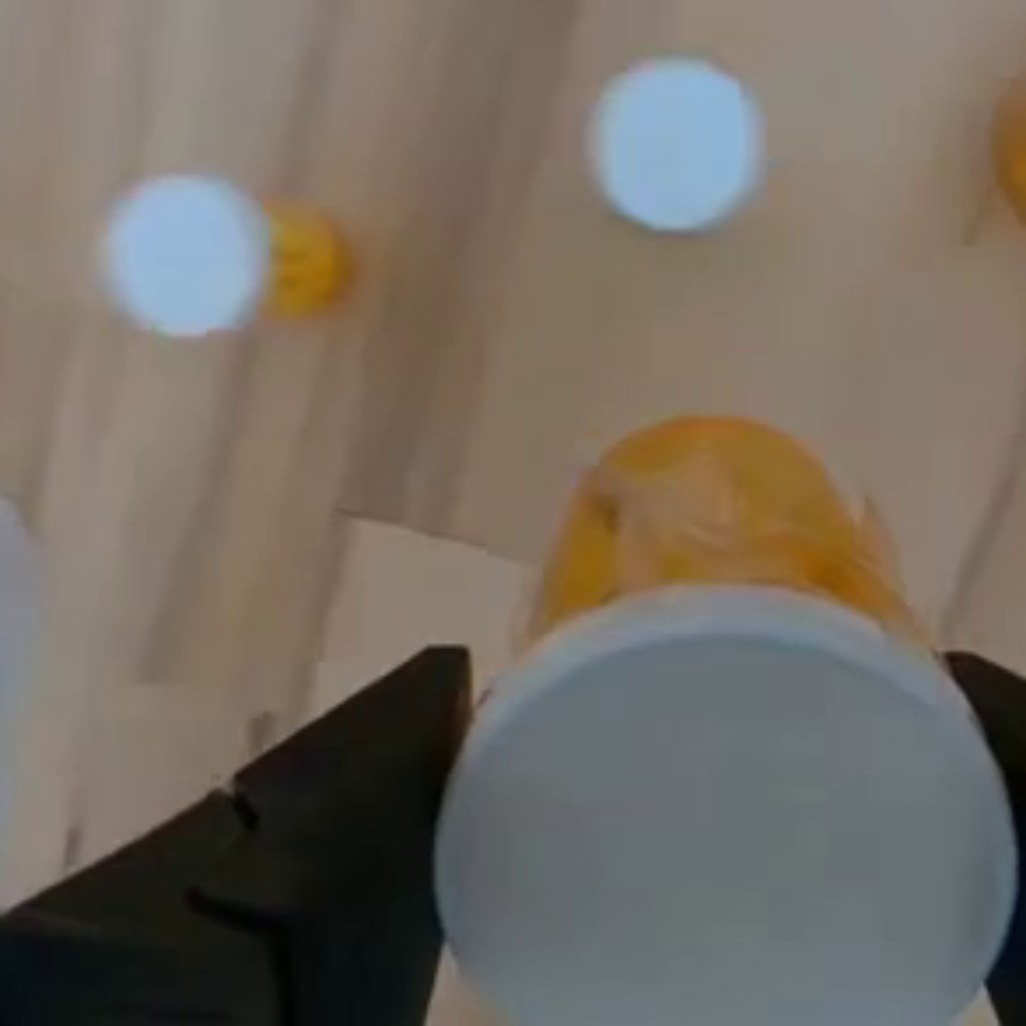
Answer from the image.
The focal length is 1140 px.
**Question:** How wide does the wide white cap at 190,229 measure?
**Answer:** I'd estimate 2.6 centimetres.

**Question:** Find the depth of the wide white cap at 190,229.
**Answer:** Around 18.1 centimetres.

